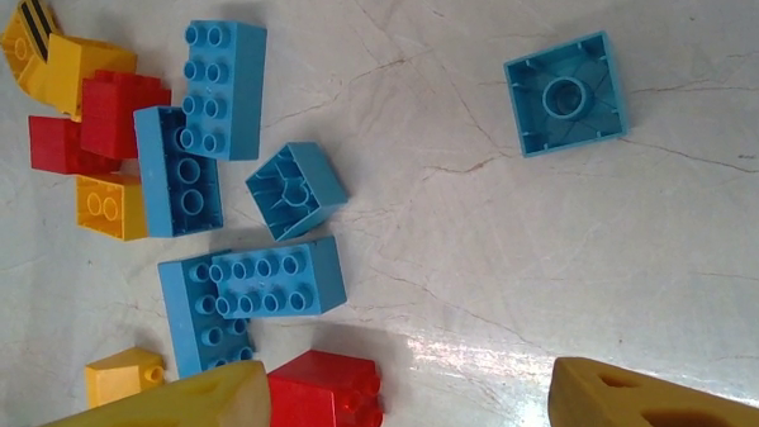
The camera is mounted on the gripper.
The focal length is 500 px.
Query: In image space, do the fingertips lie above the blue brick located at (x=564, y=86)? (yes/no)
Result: No.
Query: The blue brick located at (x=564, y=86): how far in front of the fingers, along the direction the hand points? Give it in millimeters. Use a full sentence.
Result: Looking down the gripper's axis, the fingertips are behind the blue brick located at (x=564, y=86) by 90 mm.
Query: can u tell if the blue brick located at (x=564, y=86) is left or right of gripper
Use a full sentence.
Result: Relative to the gripper, the blue brick located at (x=564, y=86) is on the right.
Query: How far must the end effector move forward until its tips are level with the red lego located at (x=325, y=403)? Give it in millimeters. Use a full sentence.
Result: The forward distance from the fingertips along the gripper's axis to the red lego located at (x=325, y=403) is 77 mm.
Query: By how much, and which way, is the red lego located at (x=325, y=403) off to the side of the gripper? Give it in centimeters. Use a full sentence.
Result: Centering the tool tip on the red lego located at (x=325, y=403) calls for a sideways translation of 3.2 cm left.
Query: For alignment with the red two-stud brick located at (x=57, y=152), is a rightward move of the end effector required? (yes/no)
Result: no
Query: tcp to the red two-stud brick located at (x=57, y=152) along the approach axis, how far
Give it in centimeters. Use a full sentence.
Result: Looking down the gripper's axis, the fingertips are behind the red two-stud brick located at (x=57, y=152) by 19.6 cm.
